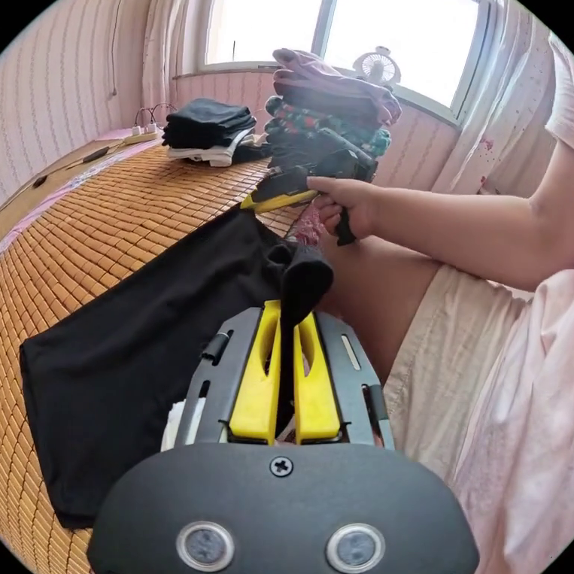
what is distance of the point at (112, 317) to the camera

9 inches

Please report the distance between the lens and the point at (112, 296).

10 inches

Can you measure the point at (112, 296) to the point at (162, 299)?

3 inches

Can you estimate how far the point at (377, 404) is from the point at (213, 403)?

2 inches

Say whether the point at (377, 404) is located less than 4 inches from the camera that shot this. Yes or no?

yes

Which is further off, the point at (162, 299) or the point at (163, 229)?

the point at (163, 229)

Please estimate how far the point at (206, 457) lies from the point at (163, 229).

16 inches

